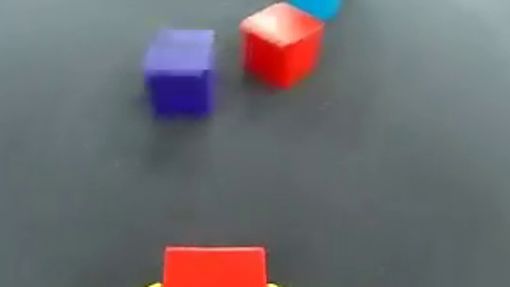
(1) Horizontally speaking, is the purple cube near column 181, row 57 between the red cube near column 280, row 34 and the left edge of the image?
Solution: yes
(2) Scanning the photo from the right edge inward, does the red cube near column 280, row 34 show up earlier than the purple cube near column 181, row 57?
Solution: yes
